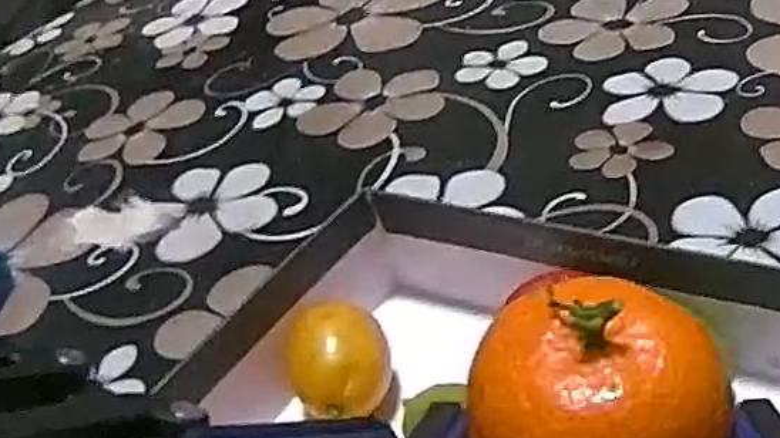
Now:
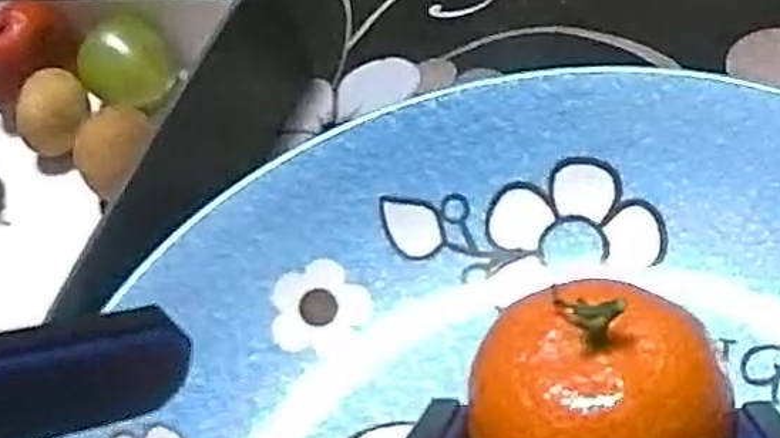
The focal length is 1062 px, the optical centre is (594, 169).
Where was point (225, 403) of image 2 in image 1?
out of view
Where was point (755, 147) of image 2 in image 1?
out of view
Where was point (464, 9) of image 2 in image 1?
out of view
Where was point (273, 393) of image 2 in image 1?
out of view
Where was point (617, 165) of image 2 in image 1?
out of view
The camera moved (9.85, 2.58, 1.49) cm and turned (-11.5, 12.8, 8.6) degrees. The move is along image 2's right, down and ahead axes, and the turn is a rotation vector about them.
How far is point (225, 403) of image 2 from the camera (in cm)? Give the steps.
Same point in image 1: out of view, so can't triangulate
Estimated depth ≈ 21.1 cm
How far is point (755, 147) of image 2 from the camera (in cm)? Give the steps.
Same point in image 1: out of view, so can't triangulate
Estimated depth ≈ 22.1 cm
